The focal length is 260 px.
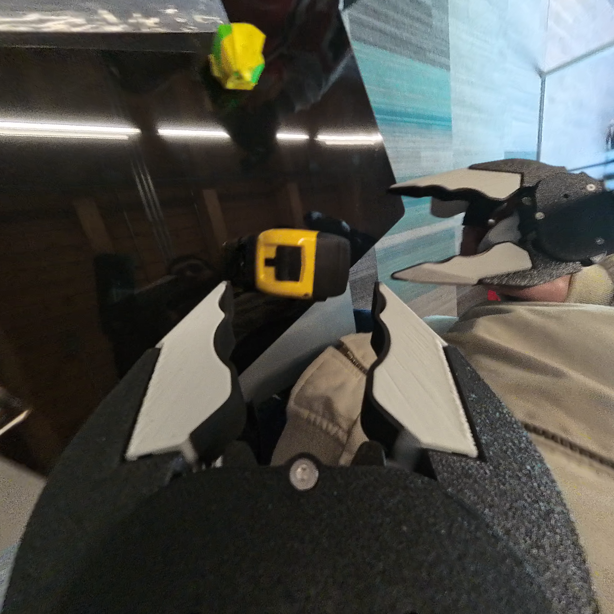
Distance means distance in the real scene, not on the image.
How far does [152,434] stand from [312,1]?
35.5 cm

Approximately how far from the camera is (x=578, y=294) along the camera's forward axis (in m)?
0.241

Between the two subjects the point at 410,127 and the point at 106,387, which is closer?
the point at 106,387

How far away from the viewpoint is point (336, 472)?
5.2cm

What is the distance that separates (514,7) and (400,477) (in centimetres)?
350.8

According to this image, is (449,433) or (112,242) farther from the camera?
(112,242)

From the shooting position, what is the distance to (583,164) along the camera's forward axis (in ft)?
12.018

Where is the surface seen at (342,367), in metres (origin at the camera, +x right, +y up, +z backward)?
(0.033, -0.058, -0.244)

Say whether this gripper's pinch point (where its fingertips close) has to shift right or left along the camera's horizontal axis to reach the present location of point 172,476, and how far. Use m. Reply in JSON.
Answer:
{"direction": "left", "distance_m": 0.029}

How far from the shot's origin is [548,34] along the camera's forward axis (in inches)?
97.24

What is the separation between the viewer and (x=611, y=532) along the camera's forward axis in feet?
0.450

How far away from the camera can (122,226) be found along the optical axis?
0.177 metres

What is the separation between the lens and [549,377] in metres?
0.190

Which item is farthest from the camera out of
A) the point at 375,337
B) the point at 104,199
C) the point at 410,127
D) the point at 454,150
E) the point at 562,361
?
the point at 454,150

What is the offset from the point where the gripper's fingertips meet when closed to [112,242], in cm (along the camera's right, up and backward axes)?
(-13.2, 2.9, -2.2)

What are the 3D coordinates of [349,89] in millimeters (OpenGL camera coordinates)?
(45, 227, -269)

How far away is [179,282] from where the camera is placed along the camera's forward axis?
0.202 meters

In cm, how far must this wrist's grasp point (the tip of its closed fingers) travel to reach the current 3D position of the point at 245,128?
15.7

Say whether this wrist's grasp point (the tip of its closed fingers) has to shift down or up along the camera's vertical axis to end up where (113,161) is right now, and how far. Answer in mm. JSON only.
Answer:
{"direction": "up", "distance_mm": 82}

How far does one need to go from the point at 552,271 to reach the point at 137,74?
1.071 feet

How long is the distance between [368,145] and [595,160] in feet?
20.079

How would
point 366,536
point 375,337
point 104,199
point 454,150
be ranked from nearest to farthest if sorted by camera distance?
point 366,536 < point 375,337 < point 104,199 < point 454,150

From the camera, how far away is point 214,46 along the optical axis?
0.605 ft

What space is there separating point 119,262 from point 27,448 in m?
0.132

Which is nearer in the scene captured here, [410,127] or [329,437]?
[329,437]

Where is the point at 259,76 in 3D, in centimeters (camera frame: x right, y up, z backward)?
(-4.0, 19.3, -21.5)
